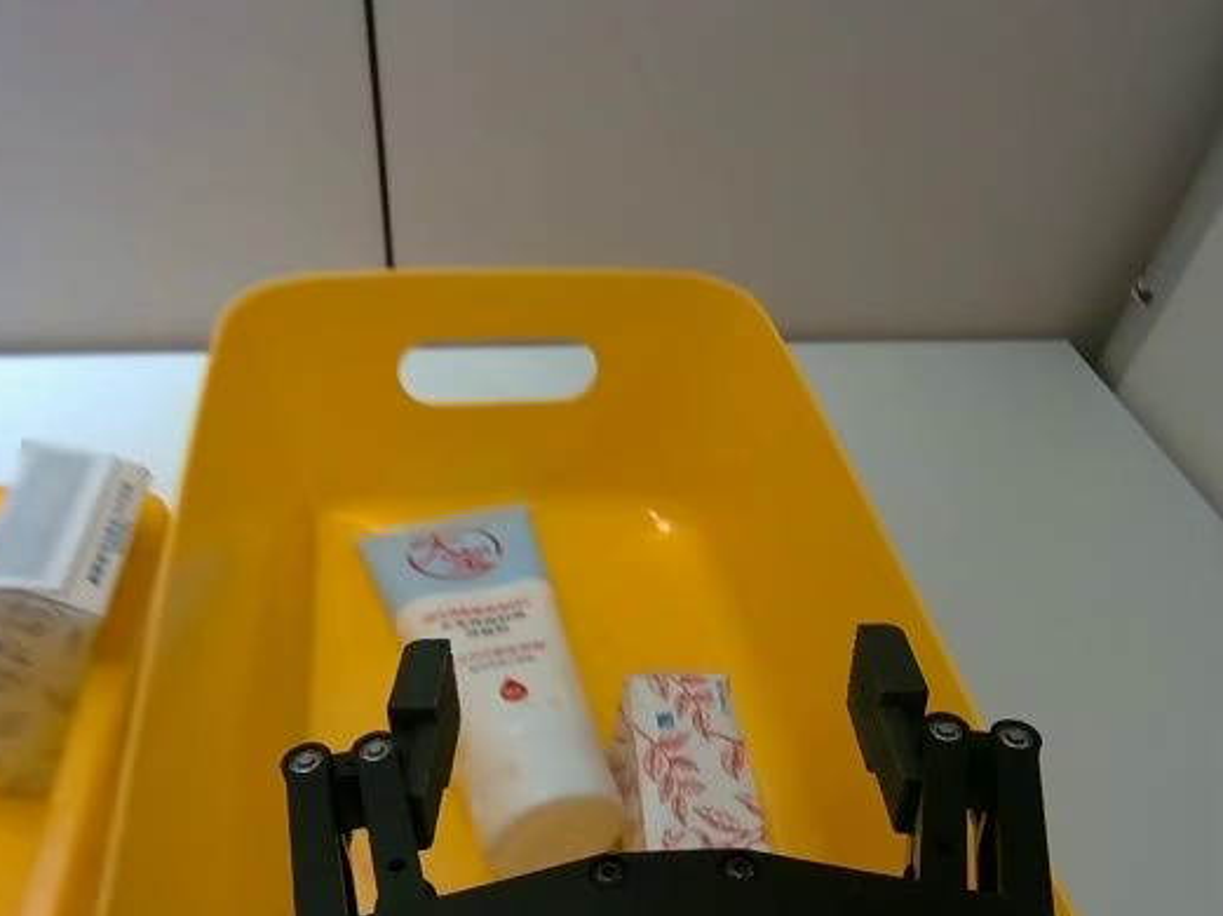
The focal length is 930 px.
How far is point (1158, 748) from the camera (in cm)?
34.2
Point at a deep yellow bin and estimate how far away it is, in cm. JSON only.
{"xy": [712, 539], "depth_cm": 37.4}
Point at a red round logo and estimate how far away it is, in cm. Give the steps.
Position in the image: (463, 550)
Endpoints: (409, 553), (501, 553)
Size in the image = 501 - 409 = 92 px
Real size ≈ 3.2 cm
Depth = focal length × real size / size in the image = 930 × 3.2 / 92 = 32.3 cm
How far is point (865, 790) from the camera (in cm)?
27.1
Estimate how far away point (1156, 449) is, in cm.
47.2
